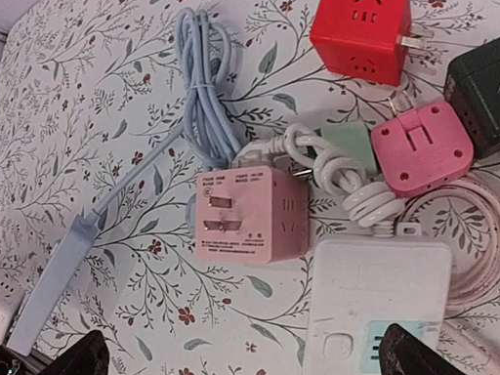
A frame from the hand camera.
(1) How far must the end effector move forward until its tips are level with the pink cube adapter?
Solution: ~11.6cm
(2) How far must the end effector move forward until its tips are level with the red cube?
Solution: ~14.9cm
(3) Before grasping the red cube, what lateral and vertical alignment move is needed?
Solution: right 7.6cm and up 9.6cm
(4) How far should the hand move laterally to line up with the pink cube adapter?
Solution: right 0.5cm
